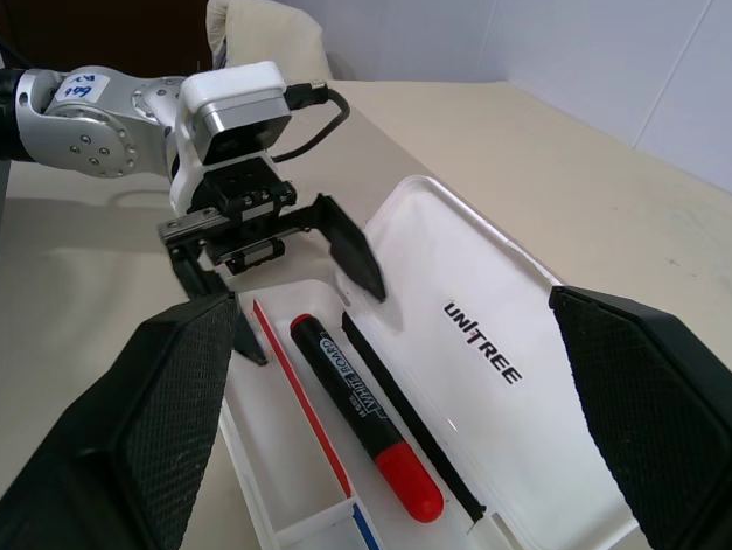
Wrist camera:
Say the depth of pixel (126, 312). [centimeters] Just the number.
27.3
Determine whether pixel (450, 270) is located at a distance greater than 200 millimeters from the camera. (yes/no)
Yes.
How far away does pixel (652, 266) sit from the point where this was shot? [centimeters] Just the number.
41.0
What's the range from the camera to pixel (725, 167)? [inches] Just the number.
22.3
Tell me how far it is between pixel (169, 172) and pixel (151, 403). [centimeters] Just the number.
26.0
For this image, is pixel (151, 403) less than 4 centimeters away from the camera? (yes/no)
No.
